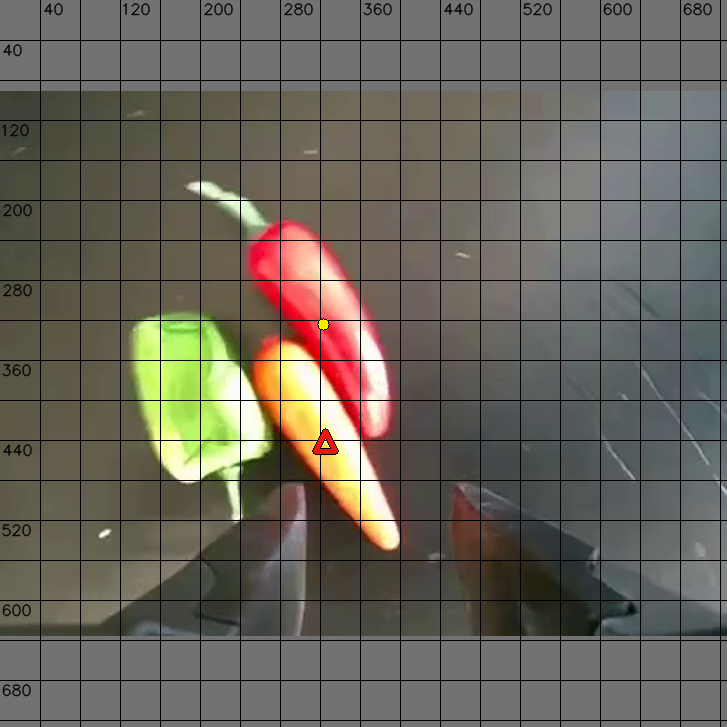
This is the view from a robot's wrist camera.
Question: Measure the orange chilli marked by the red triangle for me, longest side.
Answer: 5.8 centimeters

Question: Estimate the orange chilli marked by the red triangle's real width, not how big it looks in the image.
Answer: 1.4 centimeters

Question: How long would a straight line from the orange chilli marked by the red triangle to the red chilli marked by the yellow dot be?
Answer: 2.6 centimeters

